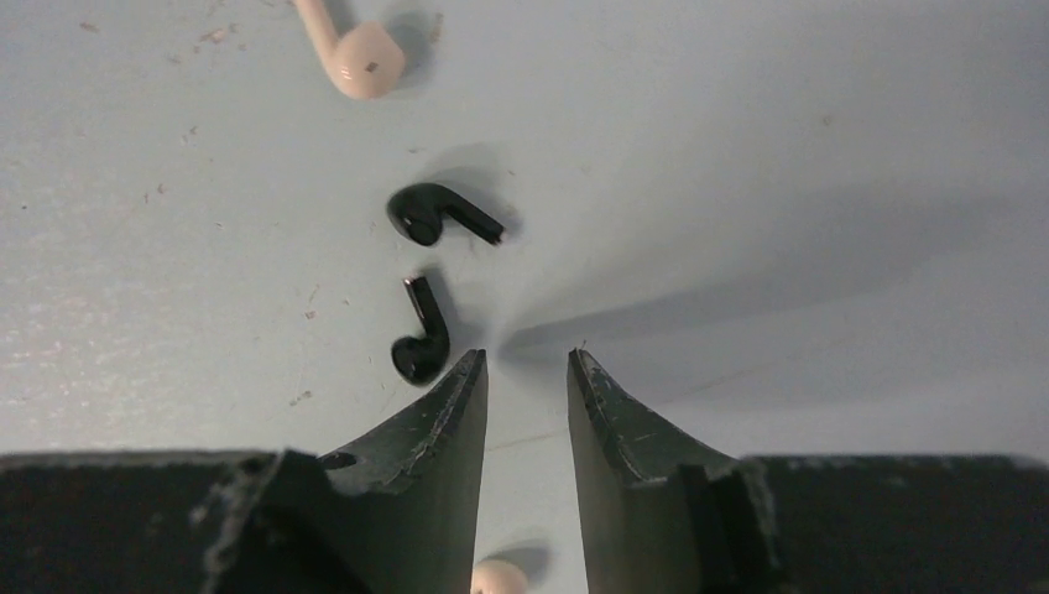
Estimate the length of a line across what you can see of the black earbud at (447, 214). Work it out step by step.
Physical span: about 2.5 cm
Opposite edges: (389, 214), (486, 214)
Span in the image = 486 - 389 = 97 px
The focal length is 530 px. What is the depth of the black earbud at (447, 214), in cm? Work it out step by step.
Distance from the camera = focal length * physical span / span in the image = 530 * 2.5 / 97 = 13.7 cm
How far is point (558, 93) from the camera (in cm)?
13.9
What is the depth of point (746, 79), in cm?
14.1
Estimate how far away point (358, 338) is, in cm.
15.4
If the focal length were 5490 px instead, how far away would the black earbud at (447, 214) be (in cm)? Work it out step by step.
Distance from the camera = focal length * physical span / span in the image = 5490 * 2.5 / 97 = 141.5 cm
